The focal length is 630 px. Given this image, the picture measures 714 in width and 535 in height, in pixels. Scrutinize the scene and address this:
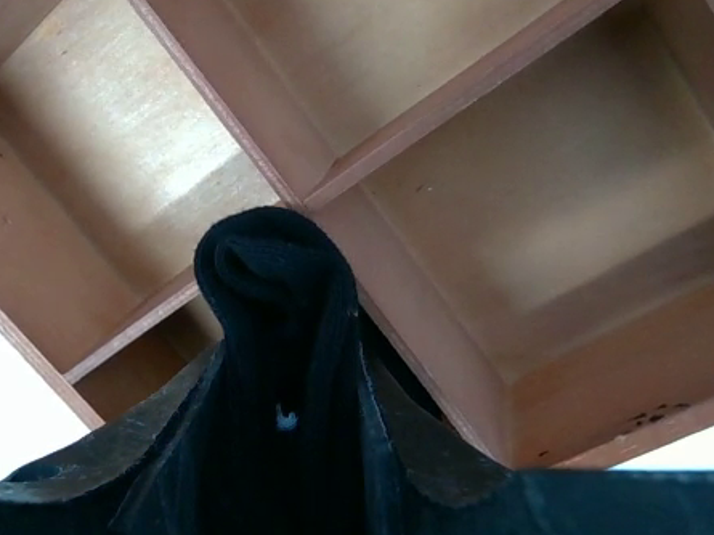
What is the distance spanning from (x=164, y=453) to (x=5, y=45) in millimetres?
145

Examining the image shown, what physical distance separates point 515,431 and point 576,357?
2.9 centimetres

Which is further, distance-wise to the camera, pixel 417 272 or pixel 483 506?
pixel 417 272

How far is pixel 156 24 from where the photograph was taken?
0.416 ft

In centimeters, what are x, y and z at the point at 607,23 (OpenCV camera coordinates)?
(6.0, -5.9, 15.7)

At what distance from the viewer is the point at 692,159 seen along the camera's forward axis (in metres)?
0.166

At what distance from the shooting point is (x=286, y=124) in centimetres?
15.6

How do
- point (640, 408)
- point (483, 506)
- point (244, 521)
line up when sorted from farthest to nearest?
point (640, 408) → point (244, 521) → point (483, 506)

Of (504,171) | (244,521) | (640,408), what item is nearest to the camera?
(244,521)

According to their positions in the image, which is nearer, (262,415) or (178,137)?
(262,415)

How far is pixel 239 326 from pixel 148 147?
0.080 meters

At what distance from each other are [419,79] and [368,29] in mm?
18

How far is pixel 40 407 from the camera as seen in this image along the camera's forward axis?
22.8 cm

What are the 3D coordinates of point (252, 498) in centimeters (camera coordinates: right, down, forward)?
(-2.1, 4.7, 12.5)

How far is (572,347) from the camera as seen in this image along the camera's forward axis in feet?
0.619

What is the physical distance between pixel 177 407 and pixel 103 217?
11.5 cm

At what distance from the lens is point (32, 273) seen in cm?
17.3

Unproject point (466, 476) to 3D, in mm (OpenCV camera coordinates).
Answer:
(13, 24, 74)

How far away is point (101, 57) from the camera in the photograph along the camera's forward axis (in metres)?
0.176

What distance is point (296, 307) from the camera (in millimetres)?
138

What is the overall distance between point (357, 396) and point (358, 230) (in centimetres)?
4.8

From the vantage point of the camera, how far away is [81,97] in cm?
18.1

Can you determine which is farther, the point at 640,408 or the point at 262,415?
the point at 640,408
